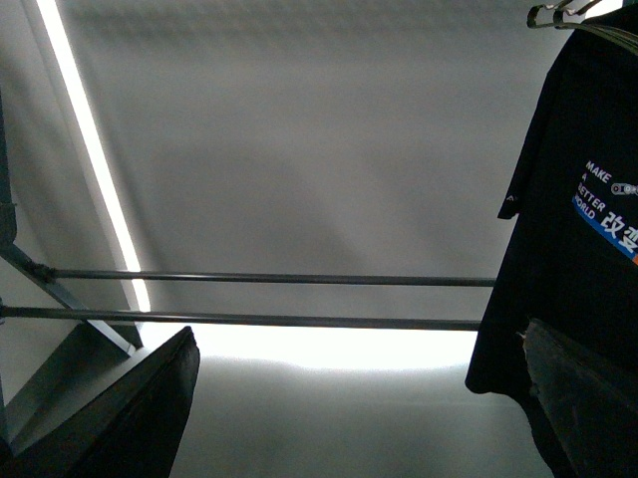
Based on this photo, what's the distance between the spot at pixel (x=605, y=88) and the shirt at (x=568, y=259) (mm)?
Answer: Close to 273 mm.
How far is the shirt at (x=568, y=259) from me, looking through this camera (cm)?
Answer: Close to 67.1 cm.
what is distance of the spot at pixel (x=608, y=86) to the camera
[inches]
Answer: Depth: 21.8 in.
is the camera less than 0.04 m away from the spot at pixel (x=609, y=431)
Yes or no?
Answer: no
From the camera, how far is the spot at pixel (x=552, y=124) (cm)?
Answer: Roughly 64.2 cm from the viewpoint.
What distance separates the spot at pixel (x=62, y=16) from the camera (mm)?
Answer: 1158 mm.
